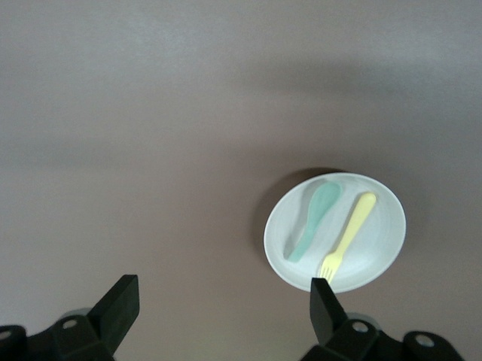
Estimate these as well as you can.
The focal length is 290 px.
Lining up the fingers on the fork at [365, 203] means moving them 18.1cm to the right and 1.3cm up.
Centering the tool tip on the plate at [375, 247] calls for a sideways translation of 21.0cm to the right.
In the pointing direction, the distance still to close between the jaws and the fork at [365, 203] is 24.5cm.
